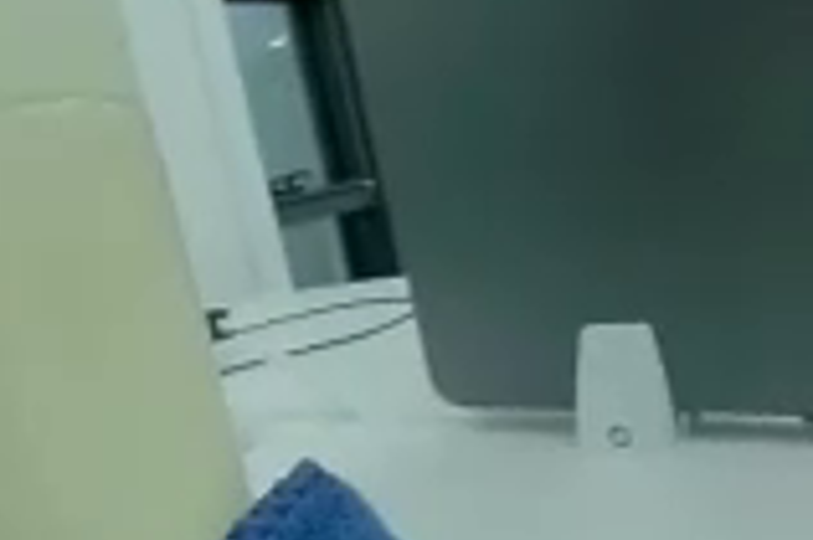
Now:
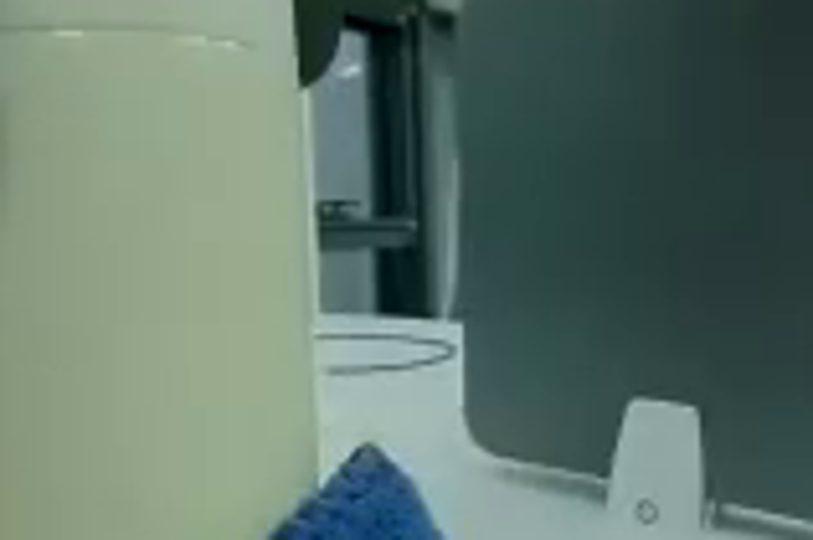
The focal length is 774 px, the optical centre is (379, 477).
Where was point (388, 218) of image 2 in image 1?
[343, 182]
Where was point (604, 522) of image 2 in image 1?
[577, 453]
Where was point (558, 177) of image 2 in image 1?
[470, 118]
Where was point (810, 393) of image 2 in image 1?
[759, 287]
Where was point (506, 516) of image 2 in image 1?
[480, 467]
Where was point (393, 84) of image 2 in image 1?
[322, 47]
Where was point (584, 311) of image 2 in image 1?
[520, 246]
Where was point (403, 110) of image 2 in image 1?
[337, 70]
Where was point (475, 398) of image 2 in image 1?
[434, 354]
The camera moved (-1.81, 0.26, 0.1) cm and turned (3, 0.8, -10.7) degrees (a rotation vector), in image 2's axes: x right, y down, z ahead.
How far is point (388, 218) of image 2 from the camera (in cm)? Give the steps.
In image 1: (343, 182)
Lens distortion: too large to triangulate
Depth by eye ~ 275.5 cm
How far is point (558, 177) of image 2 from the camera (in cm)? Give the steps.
In image 1: (470, 118)
Lens distortion: too large to triangulate
Depth by eye ~ 34.6 cm
